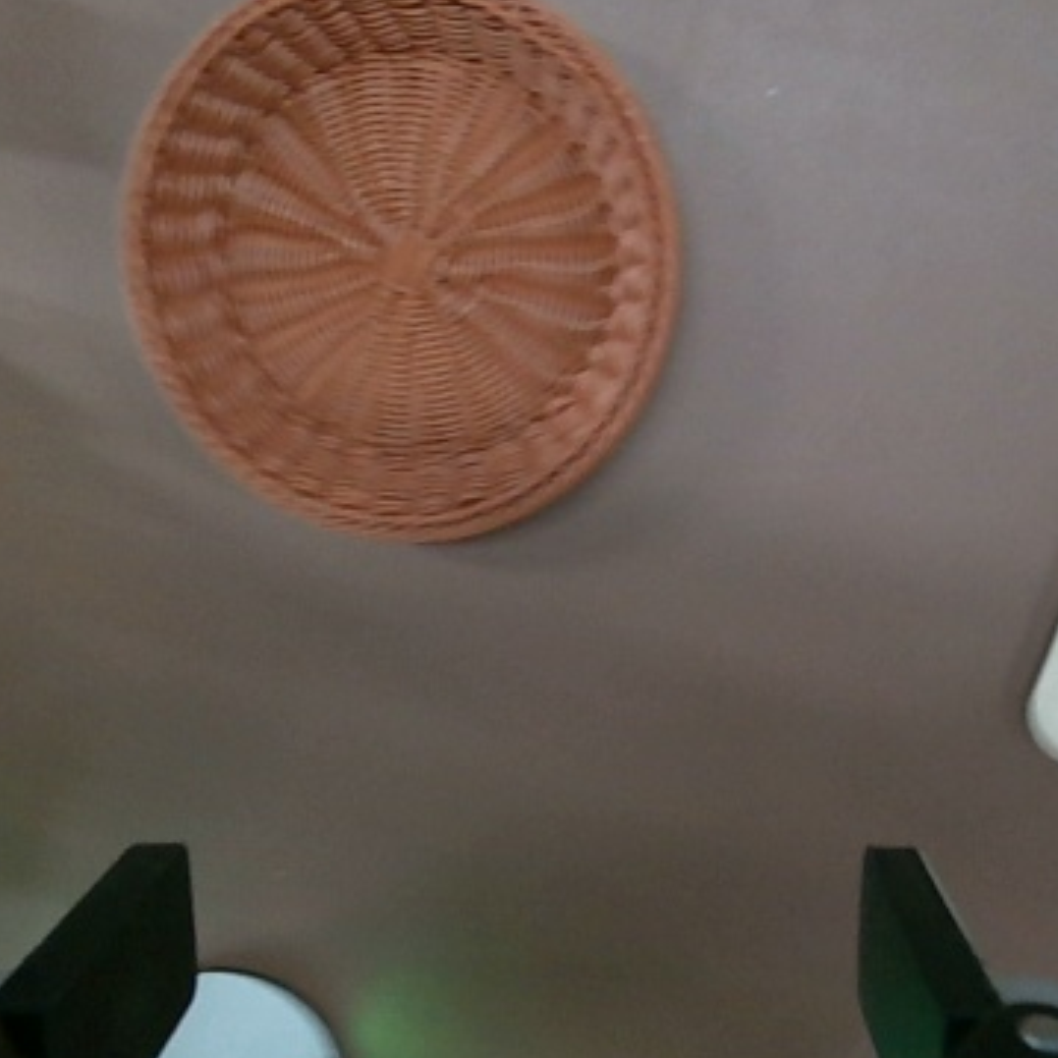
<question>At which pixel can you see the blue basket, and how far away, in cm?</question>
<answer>I don't see any blue basket in this image.</answer>
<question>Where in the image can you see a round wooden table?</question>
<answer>I can't see the round wooden table here.</answer>
